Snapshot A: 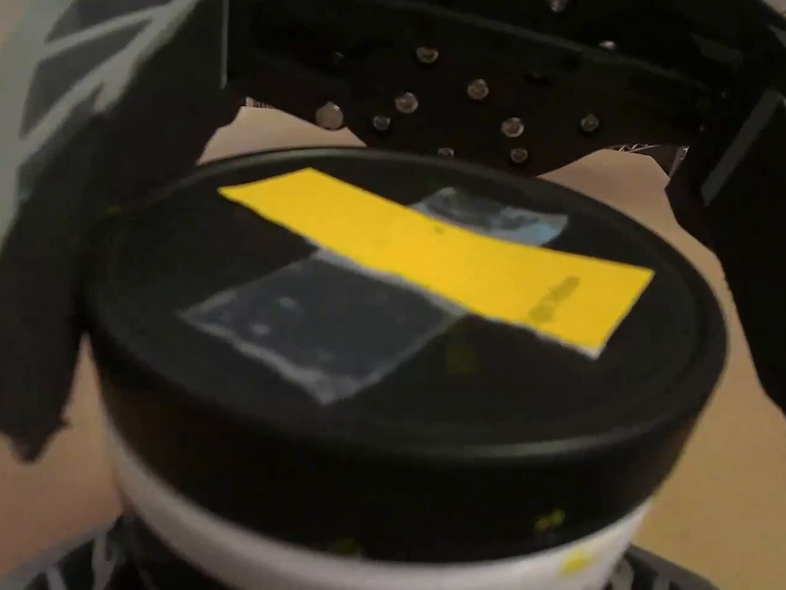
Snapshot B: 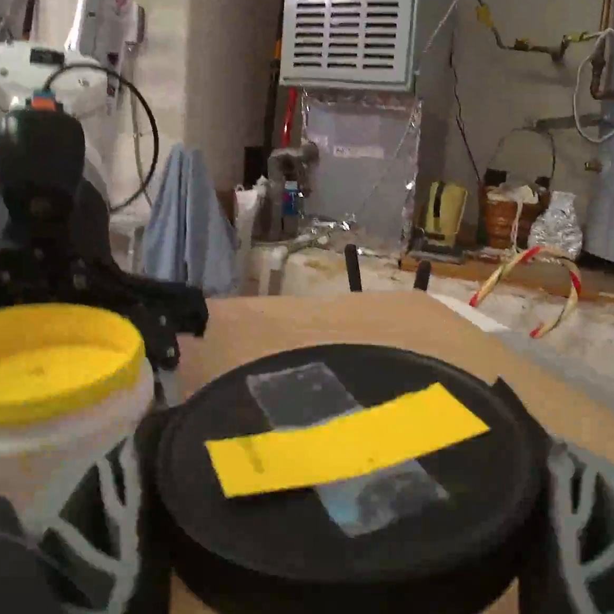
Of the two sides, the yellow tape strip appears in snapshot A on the right.
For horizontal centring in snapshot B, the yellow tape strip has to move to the left.
